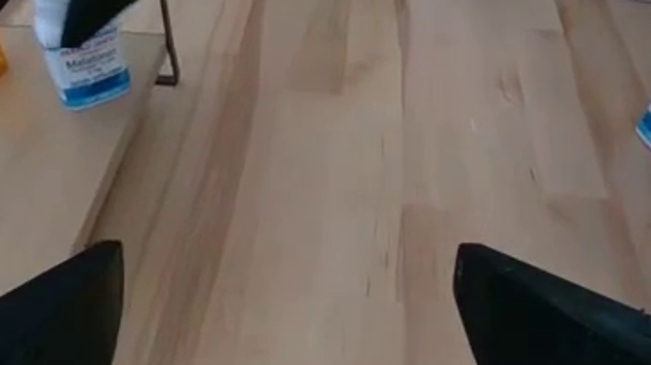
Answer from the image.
How much is the distance from the point at [227, 282] to the point at [563, 2] in millimetres? A rough figure will do. Answer in a sentence. The straight-line distance between the point at [227, 282] and the point at [563, 2] is 417 mm.
Judging by depth only, is the point at [563, 2] nearer to the viewer than the point at [227, 282]? Yes or no? no
Compute the depth of the point at [405, 133] in camera coordinates. Answer in millimetres. A rough figure will do. Answer in a sentence. In camera coordinates, the point at [405, 133] has a depth of 439 mm.
What is the depth value of the point at [133, 73] in millimetres? A rough figure will do. Answer in a sentence. Relative to the camera, the point at [133, 73] sits at a depth of 401 mm.
So how far away from us is the point at [0, 194] in this picture in millimetres? A rough figure will do. Answer in a sentence. The estimated depth of the point at [0, 194] from the camera is 326 mm.
